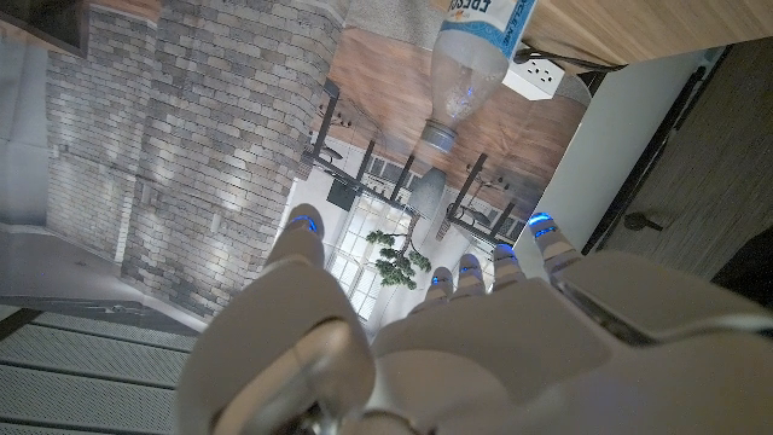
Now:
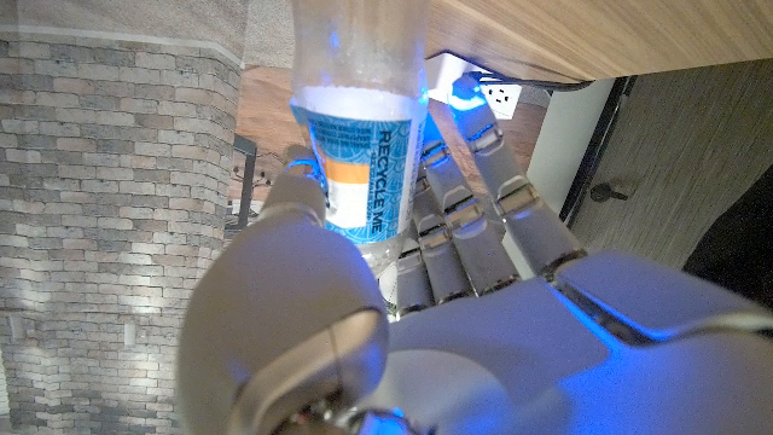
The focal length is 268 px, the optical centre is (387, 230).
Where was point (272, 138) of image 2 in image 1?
[353, 87]
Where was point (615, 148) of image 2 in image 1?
[656, 179]
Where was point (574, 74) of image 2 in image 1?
[607, 57]
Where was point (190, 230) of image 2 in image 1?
[277, 148]
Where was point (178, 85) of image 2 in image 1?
[295, 32]
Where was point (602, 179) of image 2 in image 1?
[637, 208]
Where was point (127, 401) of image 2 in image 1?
[199, 281]
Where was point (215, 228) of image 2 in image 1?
[295, 152]
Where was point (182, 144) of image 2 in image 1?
[287, 78]
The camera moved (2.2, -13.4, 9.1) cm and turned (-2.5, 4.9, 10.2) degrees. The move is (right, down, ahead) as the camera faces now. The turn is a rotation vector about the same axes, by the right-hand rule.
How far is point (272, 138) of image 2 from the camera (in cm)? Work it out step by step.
Match in image 1: (353, 87)
Lens distortion: small, but non-square pixels can throw off triangulation
Depth by eye ≈ 43.8 cm
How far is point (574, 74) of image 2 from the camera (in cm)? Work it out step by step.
Match in image 1: (607, 57)
Lens distortion: small, but non-square pixels can throw off triangulation
Depth by eye ≈ 32.3 cm
